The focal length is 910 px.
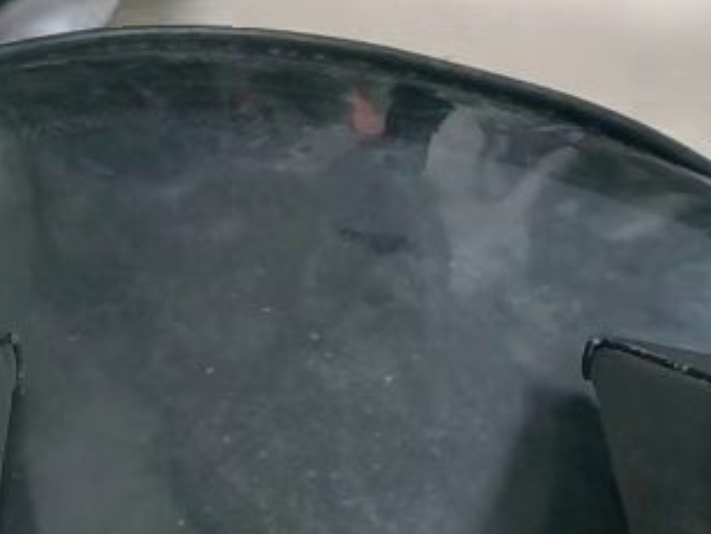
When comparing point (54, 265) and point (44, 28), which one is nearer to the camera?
point (54, 265)

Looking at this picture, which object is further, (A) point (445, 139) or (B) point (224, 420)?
(A) point (445, 139)

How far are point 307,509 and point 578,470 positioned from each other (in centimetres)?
3.1

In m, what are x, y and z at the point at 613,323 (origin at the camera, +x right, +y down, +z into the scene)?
(0.032, 0.007, 0.118)

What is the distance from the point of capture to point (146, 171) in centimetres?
12.5

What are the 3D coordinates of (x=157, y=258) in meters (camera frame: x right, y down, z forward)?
(-0.026, -0.001, 0.118)

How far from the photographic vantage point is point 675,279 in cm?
12.1

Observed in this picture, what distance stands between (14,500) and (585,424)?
0.065m

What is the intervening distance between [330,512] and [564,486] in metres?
0.026

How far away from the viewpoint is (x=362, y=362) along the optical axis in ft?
0.365

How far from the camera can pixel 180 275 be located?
0.117 meters

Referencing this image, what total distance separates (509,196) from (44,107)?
6.6 cm

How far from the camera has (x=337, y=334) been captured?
0.371 ft

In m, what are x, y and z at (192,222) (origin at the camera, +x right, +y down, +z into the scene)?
(-0.022, -0.006, 0.122)

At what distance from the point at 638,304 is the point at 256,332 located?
48mm

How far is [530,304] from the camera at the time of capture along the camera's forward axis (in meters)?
0.119

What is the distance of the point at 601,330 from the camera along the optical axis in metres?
0.117

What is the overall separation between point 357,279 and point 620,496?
0.040 meters

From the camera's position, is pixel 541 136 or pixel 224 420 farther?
pixel 541 136

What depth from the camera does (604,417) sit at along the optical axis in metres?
0.107

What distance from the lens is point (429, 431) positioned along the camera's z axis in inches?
4.18
